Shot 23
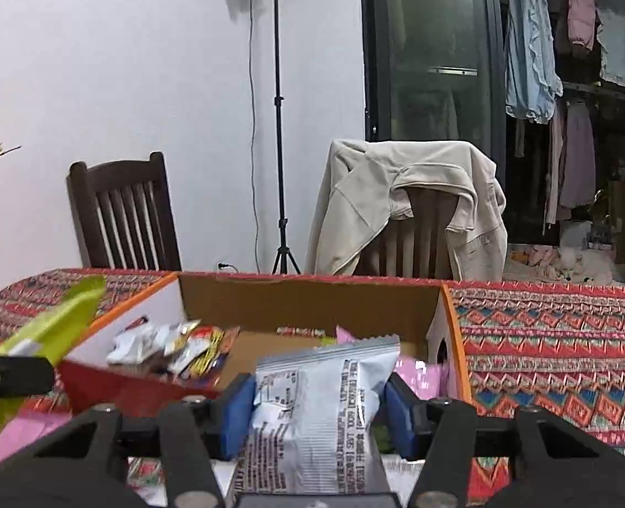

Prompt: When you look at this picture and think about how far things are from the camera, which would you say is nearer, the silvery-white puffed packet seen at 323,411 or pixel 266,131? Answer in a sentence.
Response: It looks like the silvery-white puffed packet seen at 323,411 is nearer.

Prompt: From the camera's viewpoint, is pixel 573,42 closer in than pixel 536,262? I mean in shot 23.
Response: Yes

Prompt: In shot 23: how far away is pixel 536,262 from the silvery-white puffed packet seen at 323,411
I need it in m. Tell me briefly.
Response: Somewhere around 3.32 metres.

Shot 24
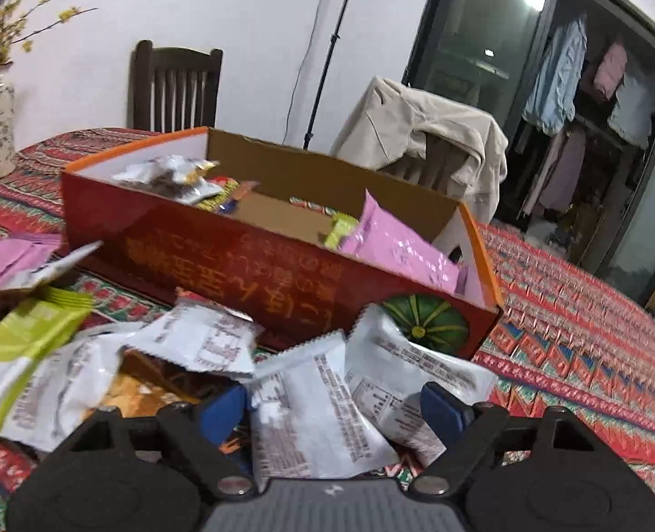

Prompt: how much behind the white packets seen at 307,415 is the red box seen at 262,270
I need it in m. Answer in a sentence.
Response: It's 0.07 metres deeper.

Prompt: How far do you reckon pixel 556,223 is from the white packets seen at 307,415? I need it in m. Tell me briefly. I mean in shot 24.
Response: ~3.86 metres

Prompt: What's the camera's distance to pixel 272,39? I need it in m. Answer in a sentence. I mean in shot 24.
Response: It's 1.20 metres away.

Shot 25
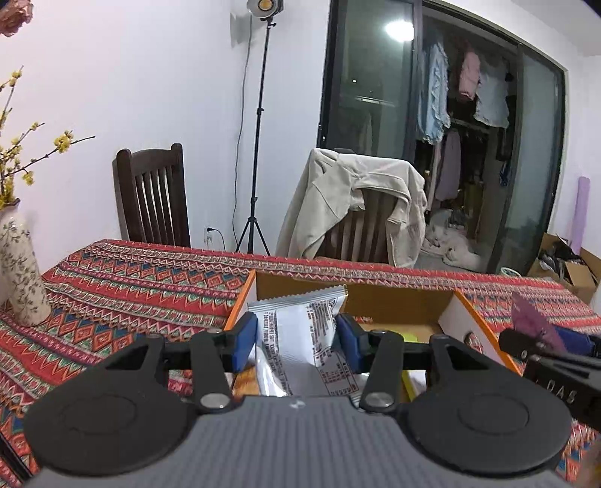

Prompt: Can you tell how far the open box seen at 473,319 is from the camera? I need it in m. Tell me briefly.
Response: Depth: 0.34 metres.

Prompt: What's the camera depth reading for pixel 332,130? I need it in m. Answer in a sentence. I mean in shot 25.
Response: I'd estimate 1.77 metres.

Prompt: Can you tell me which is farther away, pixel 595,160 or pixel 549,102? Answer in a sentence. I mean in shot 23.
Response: Pixel 595,160 is the more distant one.

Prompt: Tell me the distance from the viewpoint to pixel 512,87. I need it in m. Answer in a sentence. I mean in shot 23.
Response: Pixel 512,87 sits about 2.16 metres away.

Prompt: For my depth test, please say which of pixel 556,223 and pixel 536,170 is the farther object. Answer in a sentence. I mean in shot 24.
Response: Pixel 556,223 is deeper.

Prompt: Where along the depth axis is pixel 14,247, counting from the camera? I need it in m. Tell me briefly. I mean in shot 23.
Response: Roughly 0.68 metres from the viewpoint.

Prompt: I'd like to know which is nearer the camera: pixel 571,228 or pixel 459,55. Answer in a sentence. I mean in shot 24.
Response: That would be pixel 459,55.

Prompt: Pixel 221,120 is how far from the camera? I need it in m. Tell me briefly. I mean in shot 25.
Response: 1.36 metres or so.

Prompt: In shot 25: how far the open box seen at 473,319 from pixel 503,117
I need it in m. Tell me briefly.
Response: Around 3.07 metres.

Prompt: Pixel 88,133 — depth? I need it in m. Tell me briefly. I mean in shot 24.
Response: Somewhere near 0.57 metres.

